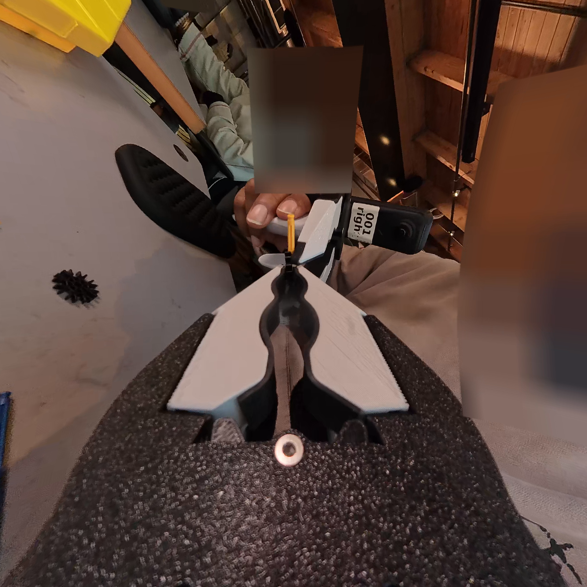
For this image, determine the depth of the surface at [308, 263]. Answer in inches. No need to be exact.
7 inches
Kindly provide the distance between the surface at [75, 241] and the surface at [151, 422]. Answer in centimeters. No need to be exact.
17 centimeters
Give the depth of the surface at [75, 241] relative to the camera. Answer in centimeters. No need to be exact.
17 centimeters
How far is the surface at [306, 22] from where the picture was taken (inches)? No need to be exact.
188 inches
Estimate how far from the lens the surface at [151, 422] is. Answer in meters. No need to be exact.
0.06 meters
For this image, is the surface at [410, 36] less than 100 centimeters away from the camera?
no
